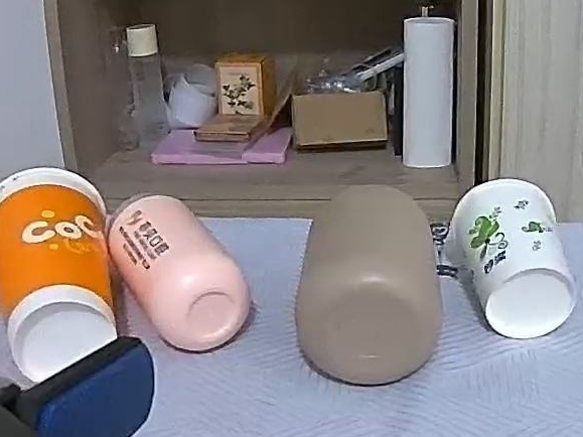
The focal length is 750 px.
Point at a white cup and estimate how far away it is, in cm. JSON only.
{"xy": [515, 258], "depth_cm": 41.4}
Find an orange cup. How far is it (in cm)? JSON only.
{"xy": [49, 273], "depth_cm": 37.1}
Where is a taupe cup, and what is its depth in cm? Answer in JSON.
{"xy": [369, 283], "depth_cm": 36.1}
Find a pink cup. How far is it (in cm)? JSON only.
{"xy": [180, 278], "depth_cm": 39.4}
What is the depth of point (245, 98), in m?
1.012
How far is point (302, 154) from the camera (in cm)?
95.3
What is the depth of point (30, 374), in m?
0.363
